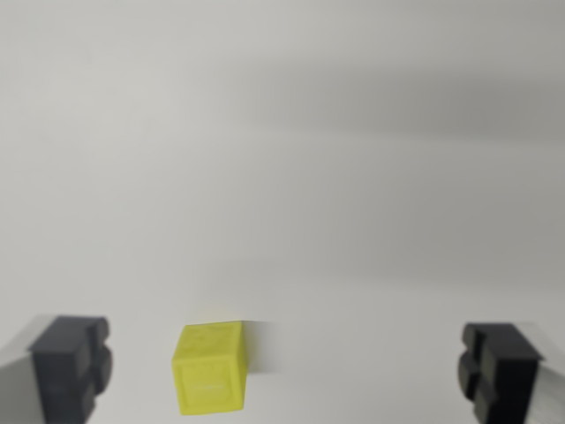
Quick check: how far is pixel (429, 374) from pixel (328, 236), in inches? Around 7.0 in.
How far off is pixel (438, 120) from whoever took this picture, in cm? Around 37.1 cm.
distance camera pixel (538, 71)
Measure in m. Around 0.362 m.
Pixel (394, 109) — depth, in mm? Around 368 mm.
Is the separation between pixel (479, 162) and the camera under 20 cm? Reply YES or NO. NO.
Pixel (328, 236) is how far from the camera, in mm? Around 399 mm.
